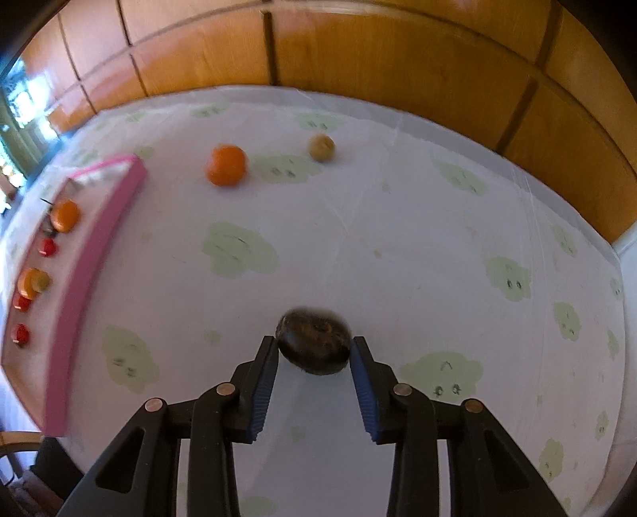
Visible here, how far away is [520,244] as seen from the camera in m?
0.182

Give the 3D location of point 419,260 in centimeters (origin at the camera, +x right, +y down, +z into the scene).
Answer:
(8.1, -1.3, 17.4)

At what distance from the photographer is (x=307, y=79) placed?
29.2 centimetres

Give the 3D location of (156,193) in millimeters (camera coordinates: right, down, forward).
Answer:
(-161, -86, 203)

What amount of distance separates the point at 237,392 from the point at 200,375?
0.268 ft

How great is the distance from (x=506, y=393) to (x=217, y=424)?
0.194 metres

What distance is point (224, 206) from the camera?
194 millimetres

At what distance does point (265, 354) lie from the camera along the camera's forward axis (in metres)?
0.101

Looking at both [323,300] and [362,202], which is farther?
[362,202]

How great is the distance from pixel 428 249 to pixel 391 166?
98mm

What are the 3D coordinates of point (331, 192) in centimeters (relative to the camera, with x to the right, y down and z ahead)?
(1.5, -7.3, 20.0)

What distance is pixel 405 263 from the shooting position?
0.567 ft

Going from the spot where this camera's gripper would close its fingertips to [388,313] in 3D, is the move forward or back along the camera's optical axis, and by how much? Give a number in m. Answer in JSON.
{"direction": "forward", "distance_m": 0.028}

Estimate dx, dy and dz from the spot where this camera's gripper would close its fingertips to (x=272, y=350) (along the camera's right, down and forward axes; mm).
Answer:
(-20, -4, -23)

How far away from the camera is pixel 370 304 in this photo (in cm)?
16.0

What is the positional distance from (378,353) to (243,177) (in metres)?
0.180

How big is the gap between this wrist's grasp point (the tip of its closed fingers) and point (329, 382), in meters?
0.030

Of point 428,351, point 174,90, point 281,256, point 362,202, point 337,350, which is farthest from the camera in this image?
point 174,90

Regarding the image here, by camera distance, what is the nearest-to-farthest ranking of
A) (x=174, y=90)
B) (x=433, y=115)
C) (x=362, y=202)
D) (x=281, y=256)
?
(x=281, y=256), (x=362, y=202), (x=433, y=115), (x=174, y=90)

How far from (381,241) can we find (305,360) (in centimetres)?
11.2

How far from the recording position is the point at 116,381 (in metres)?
0.129

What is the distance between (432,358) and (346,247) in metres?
0.100

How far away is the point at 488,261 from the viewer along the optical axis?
0.174 m

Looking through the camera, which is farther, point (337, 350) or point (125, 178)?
point (125, 178)

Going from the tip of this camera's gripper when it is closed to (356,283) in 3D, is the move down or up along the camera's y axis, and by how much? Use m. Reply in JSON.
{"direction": "up", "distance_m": 0.032}

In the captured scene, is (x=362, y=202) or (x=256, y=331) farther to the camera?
(x=362, y=202)

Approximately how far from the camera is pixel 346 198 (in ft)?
0.648
